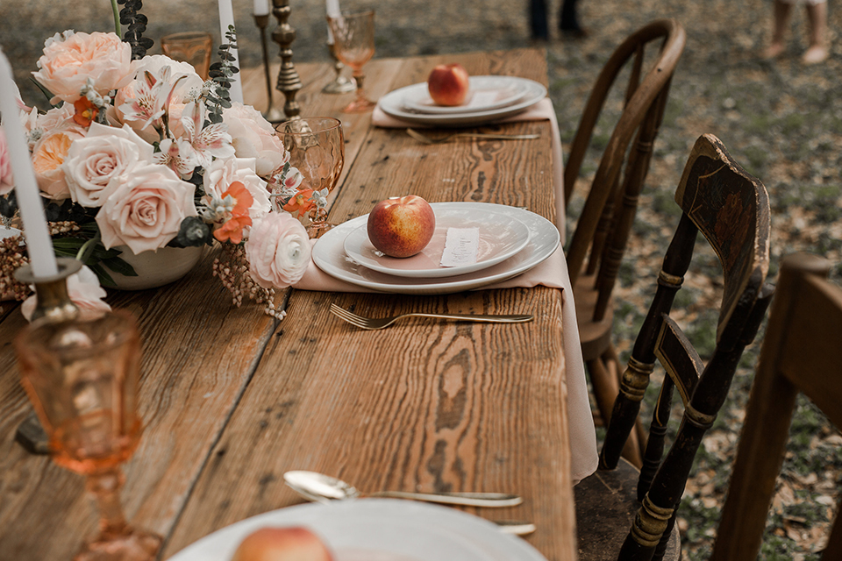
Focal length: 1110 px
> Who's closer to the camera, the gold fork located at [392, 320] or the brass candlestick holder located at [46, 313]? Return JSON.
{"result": "brass candlestick holder"}
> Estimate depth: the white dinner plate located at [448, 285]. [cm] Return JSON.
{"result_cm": 112.0}
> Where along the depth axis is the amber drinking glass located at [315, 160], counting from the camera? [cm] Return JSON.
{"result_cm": 128.0}
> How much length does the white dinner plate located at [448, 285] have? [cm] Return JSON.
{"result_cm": 25.5}
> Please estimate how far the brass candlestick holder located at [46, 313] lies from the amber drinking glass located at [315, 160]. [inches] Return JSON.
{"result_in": 16.3}
